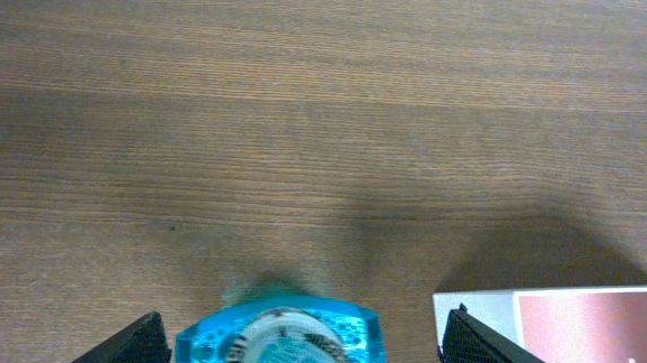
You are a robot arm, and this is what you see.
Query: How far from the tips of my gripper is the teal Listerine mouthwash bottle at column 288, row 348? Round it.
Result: 1 centimetre.
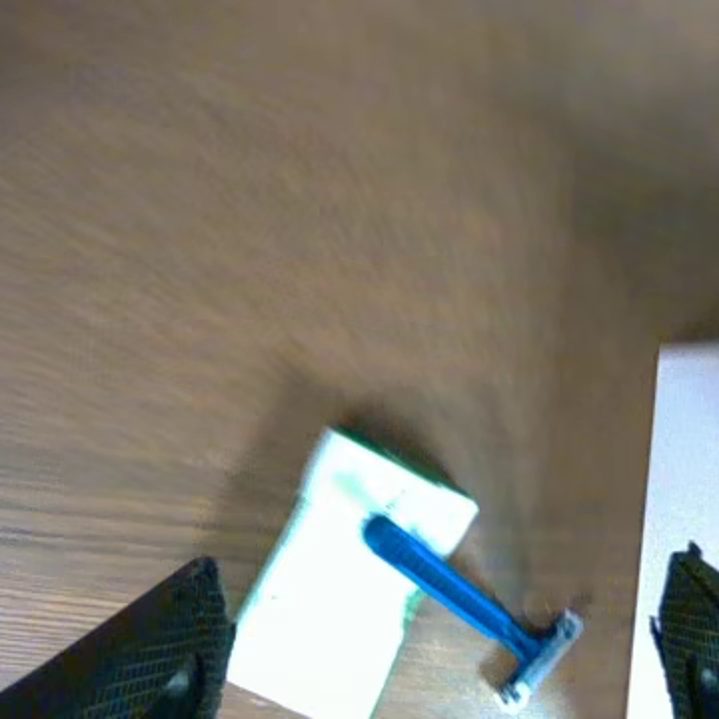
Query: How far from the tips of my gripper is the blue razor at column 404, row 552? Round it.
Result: 11 centimetres.
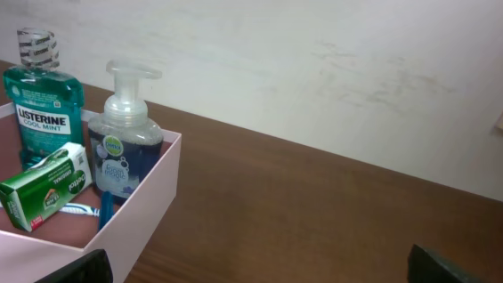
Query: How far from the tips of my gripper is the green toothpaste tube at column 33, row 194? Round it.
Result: 27 centimetres.
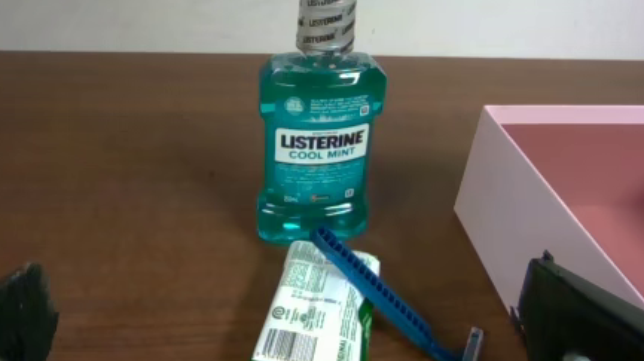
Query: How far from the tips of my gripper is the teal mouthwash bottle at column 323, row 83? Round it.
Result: 18 centimetres.
